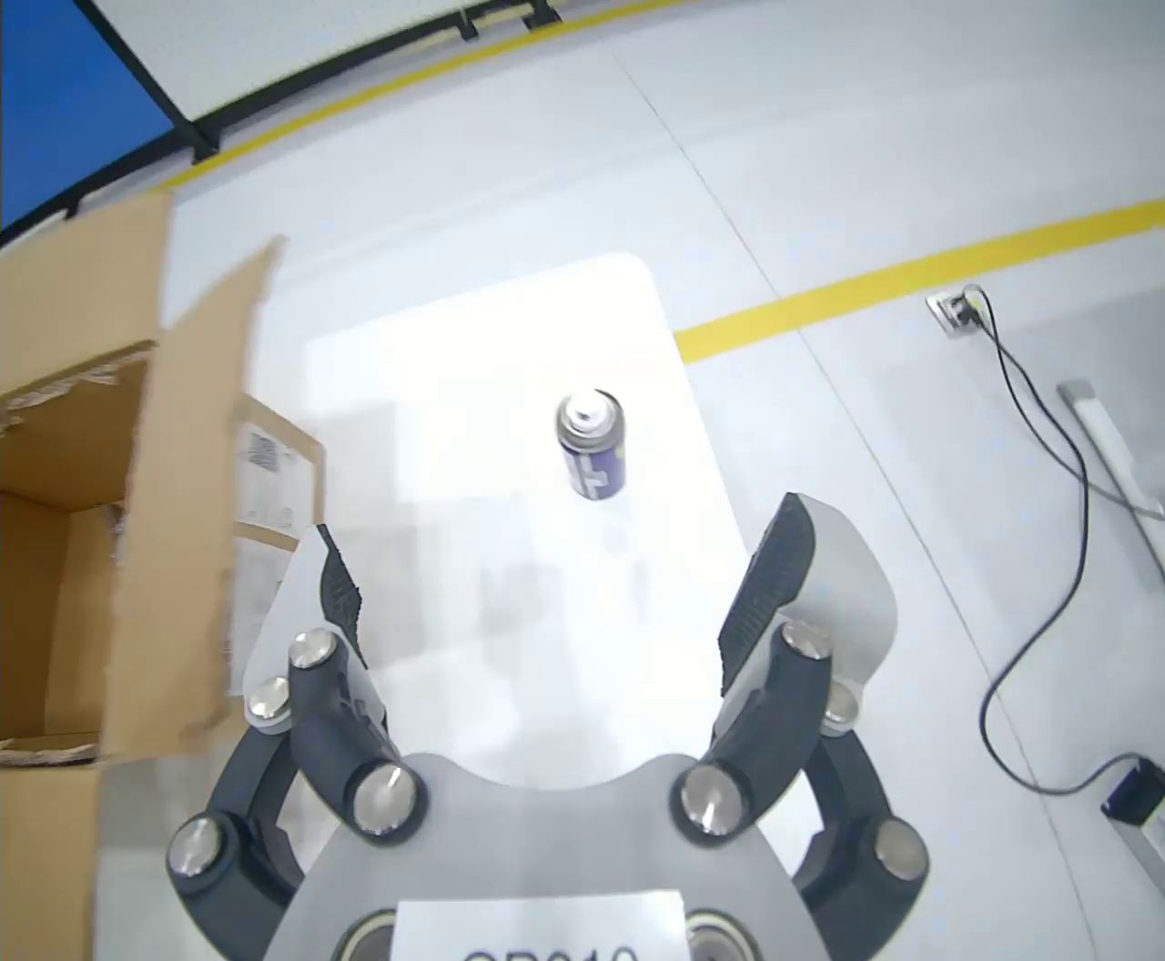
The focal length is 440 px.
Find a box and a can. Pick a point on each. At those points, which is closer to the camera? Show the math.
Box: at (81, 509), depth: about 41.6 cm
Can: at (591, 450), depth: about 26.9 cm
Comparison: 26.9 < 41.6
Closer: can
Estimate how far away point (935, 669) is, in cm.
74.7
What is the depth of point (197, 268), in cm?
141.3
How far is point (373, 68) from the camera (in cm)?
163.6
